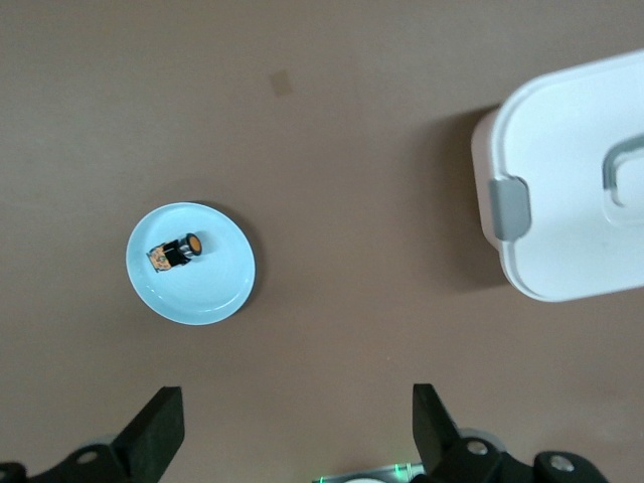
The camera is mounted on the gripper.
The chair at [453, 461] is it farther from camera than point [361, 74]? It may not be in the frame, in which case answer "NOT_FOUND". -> NOT_FOUND
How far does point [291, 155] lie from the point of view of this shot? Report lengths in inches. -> 21.1 inches
